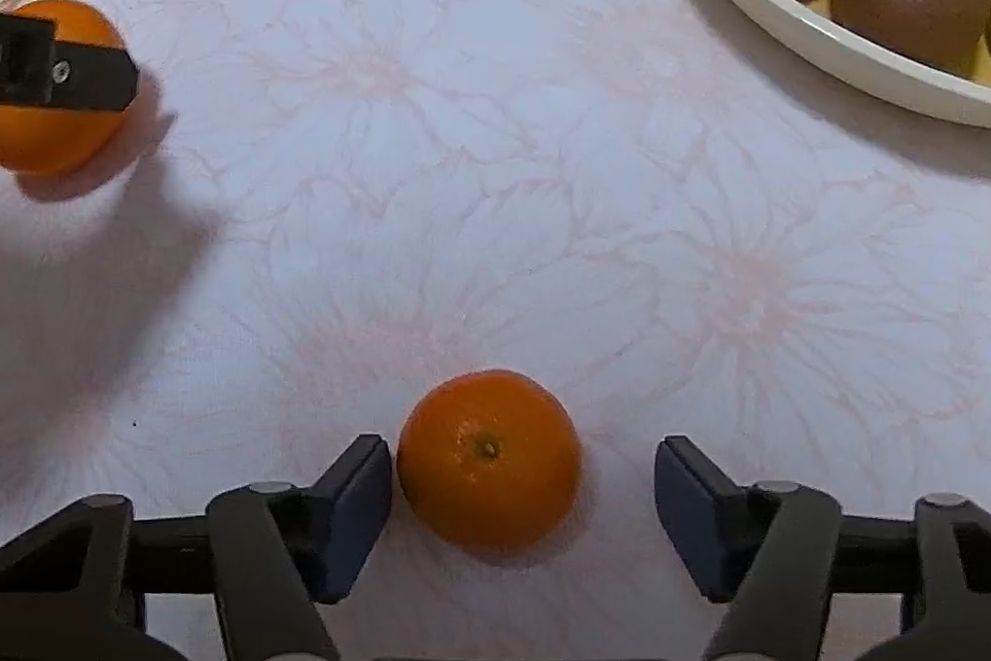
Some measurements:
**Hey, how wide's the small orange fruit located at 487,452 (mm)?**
36 mm wide.

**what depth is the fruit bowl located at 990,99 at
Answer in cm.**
That's 17.0 cm.

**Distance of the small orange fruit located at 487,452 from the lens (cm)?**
Maybe 14.2 cm.

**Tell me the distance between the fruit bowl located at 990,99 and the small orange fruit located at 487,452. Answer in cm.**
Straight line: 15.4 cm.

